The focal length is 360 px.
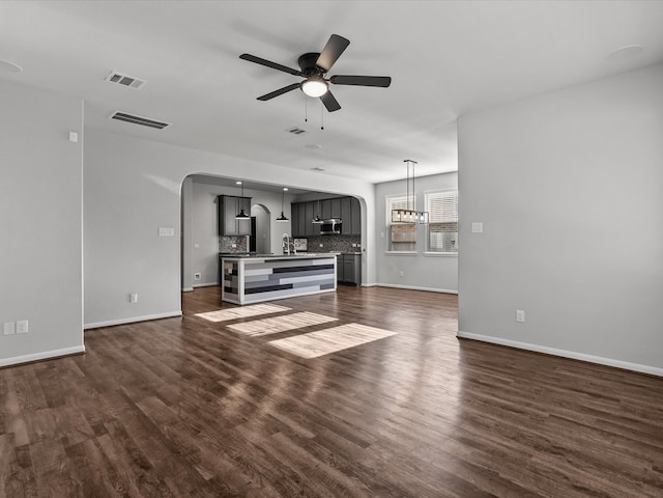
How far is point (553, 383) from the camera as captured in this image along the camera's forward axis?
306 cm

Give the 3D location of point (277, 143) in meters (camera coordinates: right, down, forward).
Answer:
(-0.89, -1.72, 5.81)

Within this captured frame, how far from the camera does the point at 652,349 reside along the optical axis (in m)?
3.29

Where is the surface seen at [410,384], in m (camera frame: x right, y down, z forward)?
(0.68, 1.16, 3.05)

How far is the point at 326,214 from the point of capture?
11.0 metres

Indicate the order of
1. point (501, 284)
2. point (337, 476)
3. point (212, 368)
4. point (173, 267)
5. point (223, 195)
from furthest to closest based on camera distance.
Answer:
point (223, 195) → point (173, 267) → point (501, 284) → point (212, 368) → point (337, 476)

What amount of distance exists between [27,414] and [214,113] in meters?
3.55

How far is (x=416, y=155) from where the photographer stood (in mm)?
6625

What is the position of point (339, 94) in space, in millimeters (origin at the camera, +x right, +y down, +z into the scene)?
(86, -1706, 3943)

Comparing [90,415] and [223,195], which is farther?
[223,195]

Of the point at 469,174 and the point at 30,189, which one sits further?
the point at 469,174

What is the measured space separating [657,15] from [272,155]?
17.2ft

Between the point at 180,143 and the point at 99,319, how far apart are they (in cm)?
293

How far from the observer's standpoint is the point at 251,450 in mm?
2057

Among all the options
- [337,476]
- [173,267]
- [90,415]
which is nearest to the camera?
[337,476]

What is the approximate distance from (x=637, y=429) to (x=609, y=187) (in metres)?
2.28

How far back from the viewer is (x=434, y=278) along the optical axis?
8.72 metres

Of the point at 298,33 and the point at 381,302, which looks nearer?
the point at 298,33

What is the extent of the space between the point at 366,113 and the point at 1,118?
3.88 metres

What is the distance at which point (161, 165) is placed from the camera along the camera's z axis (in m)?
5.71

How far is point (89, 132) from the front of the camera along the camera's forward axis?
5.05 meters

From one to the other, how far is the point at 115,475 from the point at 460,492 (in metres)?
1.75

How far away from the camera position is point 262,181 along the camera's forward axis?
280 inches
